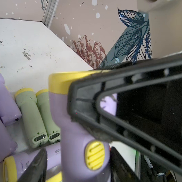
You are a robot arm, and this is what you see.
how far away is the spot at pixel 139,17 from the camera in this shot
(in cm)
52.0 cm
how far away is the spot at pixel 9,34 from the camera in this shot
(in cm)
39.8 cm
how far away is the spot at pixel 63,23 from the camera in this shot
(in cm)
66.1 cm
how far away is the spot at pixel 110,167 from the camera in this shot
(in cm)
8.7 cm
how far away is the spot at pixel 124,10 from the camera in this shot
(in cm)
52.9 cm
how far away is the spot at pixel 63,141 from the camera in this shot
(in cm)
6.9 cm
